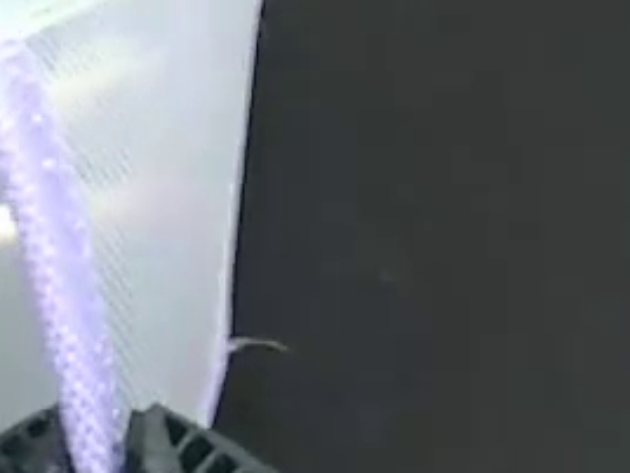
The spot at 551,29 vs the pouch at 45,182, which is nearer the lens?

The pouch at 45,182

Give me the depth of the spot at 48,252.

Roughly 12.0 cm

The spot at 405,137: more than 50 cm from the lens or not?

No

Camera-to-spot at 490,189 range?

Roughly 39.1 cm

Camera-to-spot at 440,111 range?

Roughly 38.5 cm

Compute the depth of the spot at 433,285 in camera coordinates.

Roughly 37.1 cm

Can you tell how far the spot at 527,104 is from the camera?

Roughly 40.8 cm

